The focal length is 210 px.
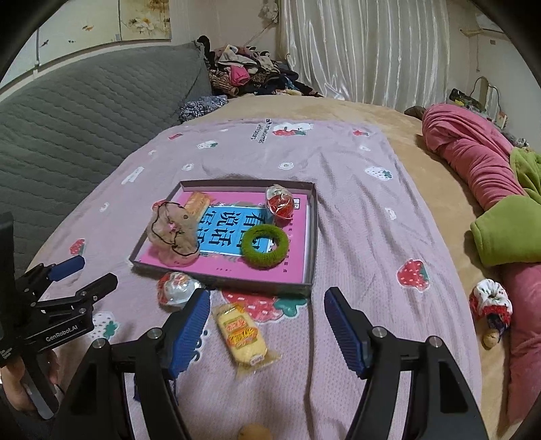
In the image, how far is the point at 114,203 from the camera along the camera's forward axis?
457mm

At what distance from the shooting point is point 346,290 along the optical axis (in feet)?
0.879

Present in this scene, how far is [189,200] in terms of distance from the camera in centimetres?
39.8

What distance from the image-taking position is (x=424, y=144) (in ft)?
2.136

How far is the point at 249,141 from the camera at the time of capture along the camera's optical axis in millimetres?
617

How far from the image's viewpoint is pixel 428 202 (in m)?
0.395

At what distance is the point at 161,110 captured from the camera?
88.8 centimetres

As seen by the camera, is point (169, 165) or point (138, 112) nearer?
point (169, 165)

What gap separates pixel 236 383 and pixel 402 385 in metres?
0.198

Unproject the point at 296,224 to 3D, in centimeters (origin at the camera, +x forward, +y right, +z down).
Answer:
(36.5, 4.8, -2.1)

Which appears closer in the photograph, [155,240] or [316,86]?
[155,240]

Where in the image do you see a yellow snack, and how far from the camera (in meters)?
[242, 333], 0.217 meters

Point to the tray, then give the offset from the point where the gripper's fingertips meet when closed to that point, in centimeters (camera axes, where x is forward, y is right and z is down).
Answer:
[306,237], offset (21.4, 6.1, -3.6)

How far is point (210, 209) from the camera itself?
16.29 inches

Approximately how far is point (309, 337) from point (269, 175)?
1.163ft

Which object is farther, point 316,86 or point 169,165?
point 316,86

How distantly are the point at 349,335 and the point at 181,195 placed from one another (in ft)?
1.522

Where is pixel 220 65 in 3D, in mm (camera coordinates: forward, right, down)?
(1326, -424, -1508)

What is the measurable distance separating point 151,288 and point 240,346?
0.627 ft
